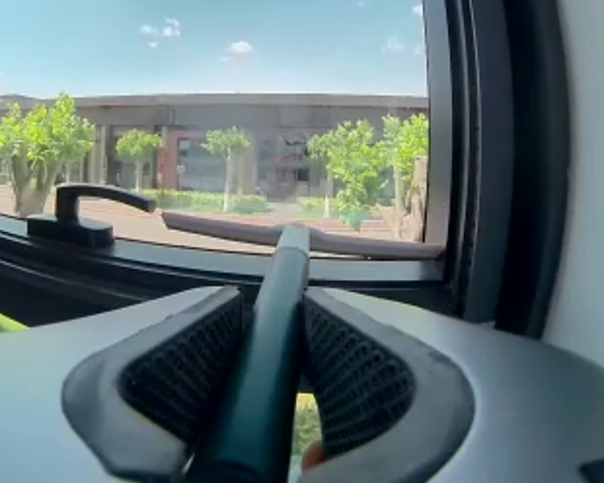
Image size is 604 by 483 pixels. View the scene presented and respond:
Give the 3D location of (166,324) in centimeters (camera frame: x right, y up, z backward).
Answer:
(-3.8, -2.5, -8.2)

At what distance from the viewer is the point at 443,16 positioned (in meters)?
0.194

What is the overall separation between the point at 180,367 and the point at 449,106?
10.10 inches

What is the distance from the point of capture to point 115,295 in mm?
237

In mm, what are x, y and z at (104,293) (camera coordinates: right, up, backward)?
(-174, -56, -241)

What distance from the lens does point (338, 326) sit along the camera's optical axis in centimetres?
9.9

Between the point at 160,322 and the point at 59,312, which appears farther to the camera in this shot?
the point at 59,312

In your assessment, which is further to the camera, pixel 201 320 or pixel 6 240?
pixel 6 240

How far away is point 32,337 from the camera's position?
0.189ft

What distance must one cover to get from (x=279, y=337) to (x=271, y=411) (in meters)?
0.029

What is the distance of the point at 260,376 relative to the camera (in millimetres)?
99

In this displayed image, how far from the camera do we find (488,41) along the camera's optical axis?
16.9 centimetres

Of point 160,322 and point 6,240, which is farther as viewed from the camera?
point 6,240

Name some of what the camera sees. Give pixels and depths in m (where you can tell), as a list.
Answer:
- squeegee (265, 363): 0.104 m
- black window handle (73, 228)
- window glass (201, 39)

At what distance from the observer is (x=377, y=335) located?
3.30 inches

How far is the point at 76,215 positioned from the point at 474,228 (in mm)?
386

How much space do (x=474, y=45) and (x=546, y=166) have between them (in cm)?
10.5

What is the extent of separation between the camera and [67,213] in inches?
10.73
